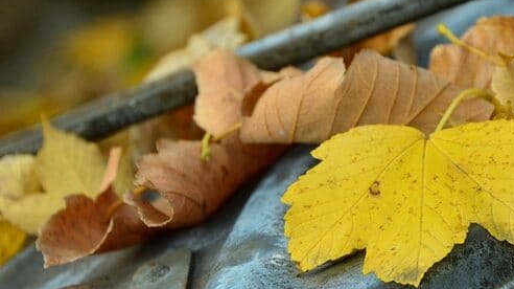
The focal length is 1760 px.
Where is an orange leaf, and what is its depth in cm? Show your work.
Pixel: (353, 101)
Edges: (244, 117), (487, 103)
Size in the image = sqrt((487 - 244)**2 + (117 - 103)**2) = 243 px
Real size ~ 9.0 cm
Depth = focal length * real size / size in the image = 1760 * 9.0 / 243 = 65.2 cm
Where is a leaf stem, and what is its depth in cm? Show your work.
Pixel: (458, 102)
Edges: (435, 129), (486, 89)
Size in the image = sqrt((486 - 435)**2 + (129 - 89)**2) = 65 px
Real size ~ 2.3 cm
Depth = focal length * real size / size in the image = 1760 * 2.3 / 65 = 62.3 cm
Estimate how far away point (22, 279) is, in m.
0.71
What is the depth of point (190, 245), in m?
0.66
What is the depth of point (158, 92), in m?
0.74
